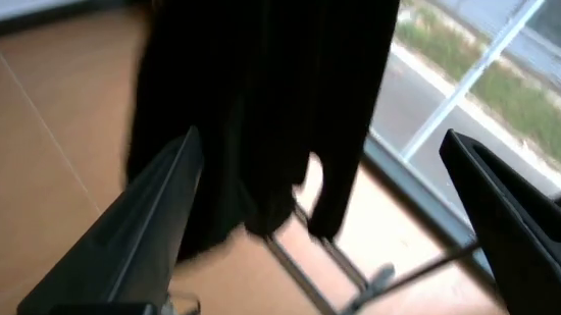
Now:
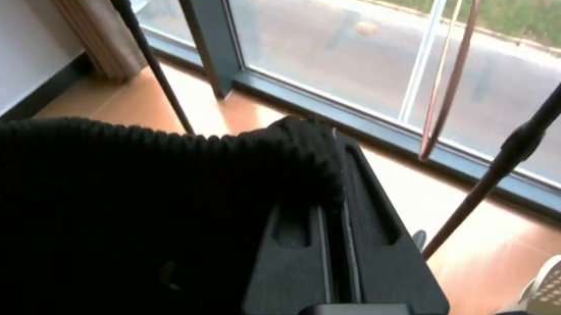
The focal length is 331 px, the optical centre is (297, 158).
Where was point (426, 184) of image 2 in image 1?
[412, 225]
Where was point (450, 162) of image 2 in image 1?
[438, 217]
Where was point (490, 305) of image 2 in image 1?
out of view
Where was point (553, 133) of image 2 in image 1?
hidden
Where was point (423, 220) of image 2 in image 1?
[398, 256]
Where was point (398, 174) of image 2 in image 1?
[391, 207]
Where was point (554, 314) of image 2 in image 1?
out of view
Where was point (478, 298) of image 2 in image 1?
out of view
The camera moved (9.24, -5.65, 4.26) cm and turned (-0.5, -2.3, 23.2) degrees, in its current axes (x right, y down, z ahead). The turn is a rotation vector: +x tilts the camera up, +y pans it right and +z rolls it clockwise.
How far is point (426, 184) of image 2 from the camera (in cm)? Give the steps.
In image 1: (412, 225)
Lens distortion: small
Without the rotation = (412, 225) rotated by (0.5, 2.3, -23.2) degrees = (444, 169)
Parallax in x = 444 - 426 = 18 px
Pixels from centre = 444 - 297 = 147 px
Depth = (focal length * move right - pixels from centre * move ahead) / parallax = (331 * 9.24 - 147 * 4.26) / 18 = (3058.44 - 626.22) / 18 = 2432.22 / 18 = 135.1 cm
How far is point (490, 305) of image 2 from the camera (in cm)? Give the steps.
In image 1: out of view, so can't triangulate
Depth ≈ 108.1 cm
